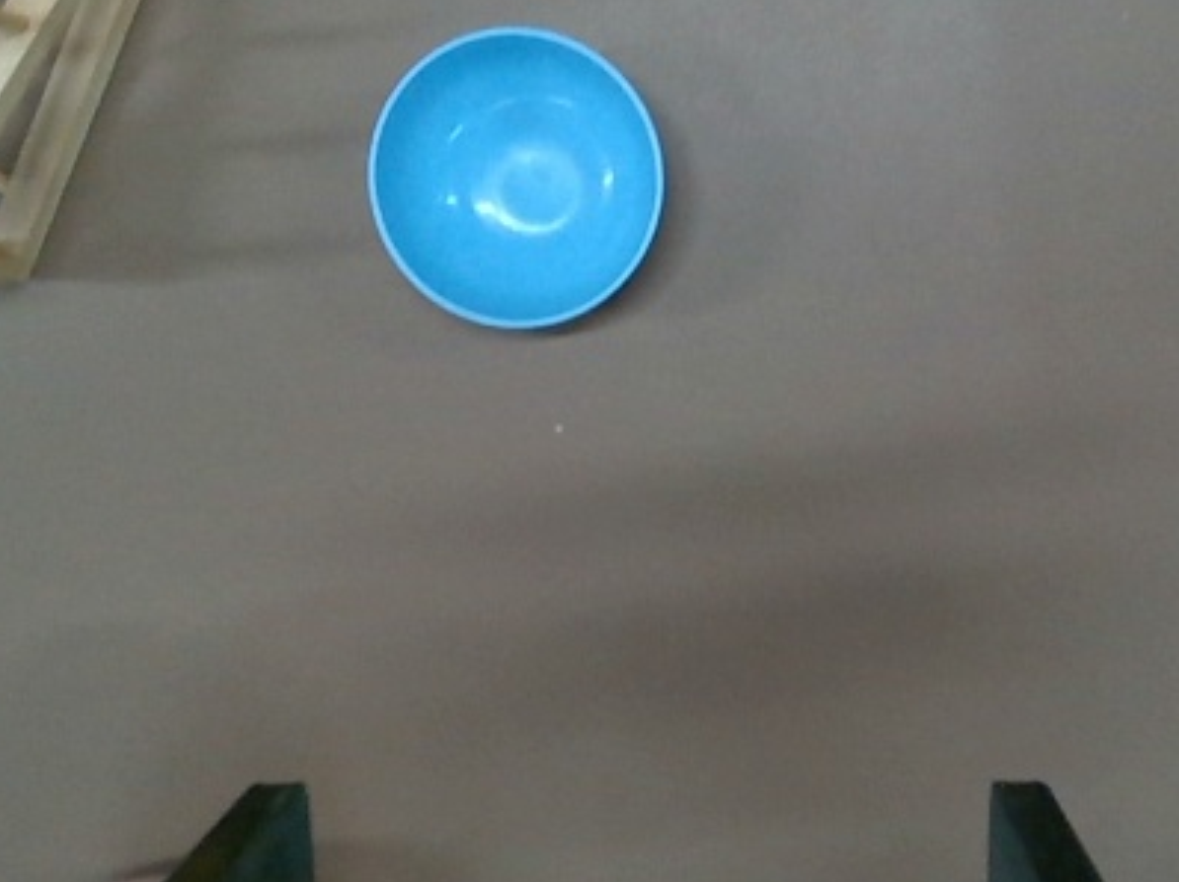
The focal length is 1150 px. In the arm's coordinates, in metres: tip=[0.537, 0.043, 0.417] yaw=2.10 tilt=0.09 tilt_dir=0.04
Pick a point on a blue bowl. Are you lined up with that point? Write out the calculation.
Blue bowl: pixel (516, 161)
Going straight down, the gripper lands at: (743, 355)
Gap right in the image ~ -0.109 m
Gap up in the image ~ 0.099 m
Image right, in the arm's axes = (cos(yaw), sin(yaw)) = (cos(2.10), sin(2.10)) = (-0.505, 0.863)
Image up, in the arm's axes = (-sin(yaw), cos(yaw)) = (-0.863, -0.505)
Move = gap right * image right + gap up * image up = -0.109 * (-0.505, 0.863) + 0.099 * (-0.863, -0.505) = (-0.030, -0.144) m
Target = tip + move = (0.537, 0.043) + (-0.030, -0.144) = (0.507, -0.101) m
Length of the move = sqrt((-0.030)**2 + (-0.144)**2) = 0.147 m
Lined up (within 0.02 m)? 0.147 >= 0.02, so no
